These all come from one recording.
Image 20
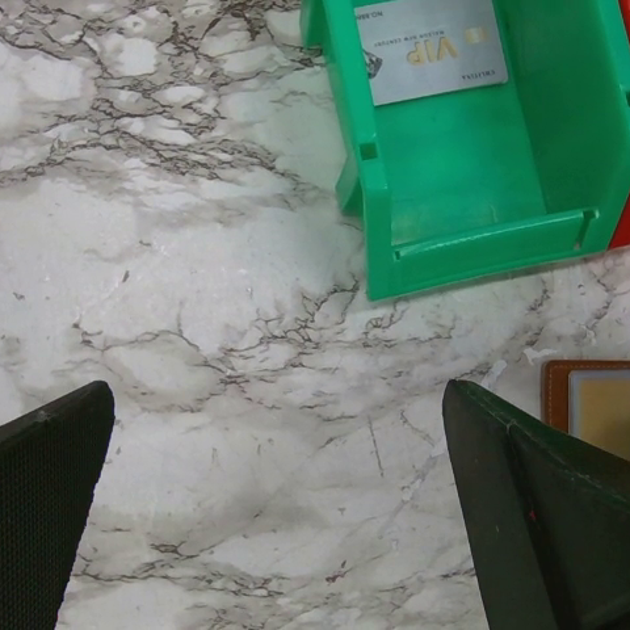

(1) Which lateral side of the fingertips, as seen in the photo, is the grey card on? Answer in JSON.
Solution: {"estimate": "right"}
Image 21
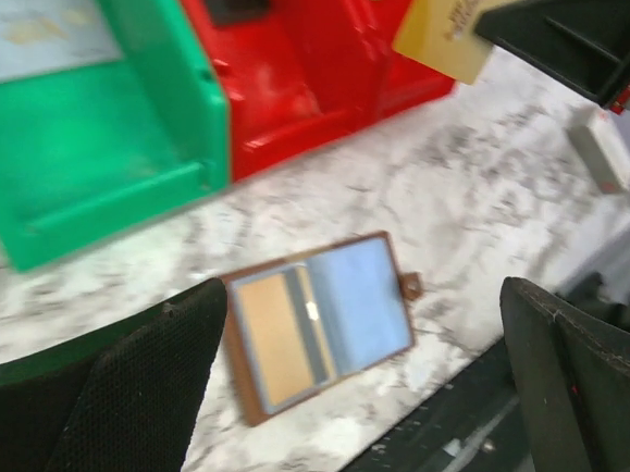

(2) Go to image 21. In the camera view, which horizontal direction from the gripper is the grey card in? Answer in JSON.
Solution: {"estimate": "left"}
